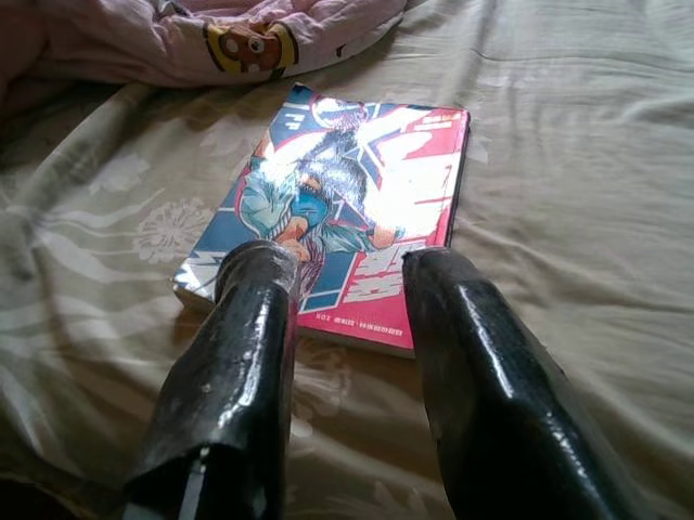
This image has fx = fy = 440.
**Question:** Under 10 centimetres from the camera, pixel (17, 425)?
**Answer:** No

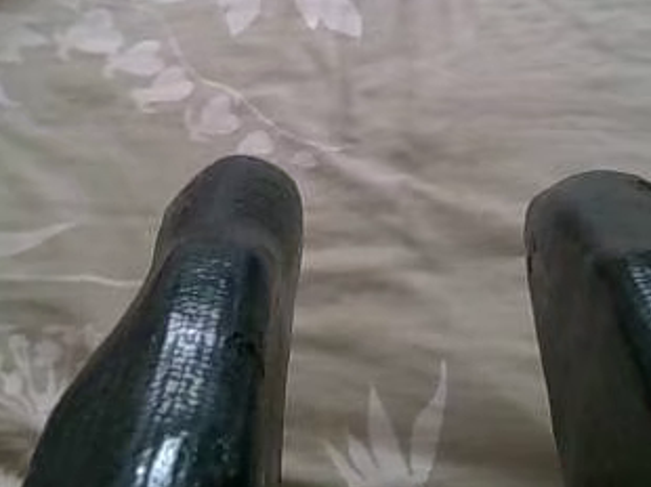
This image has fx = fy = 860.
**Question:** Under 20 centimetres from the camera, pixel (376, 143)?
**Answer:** No

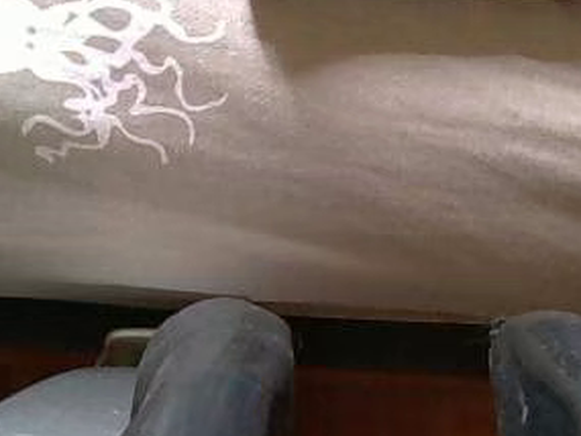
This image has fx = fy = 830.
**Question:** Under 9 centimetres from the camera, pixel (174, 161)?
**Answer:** No

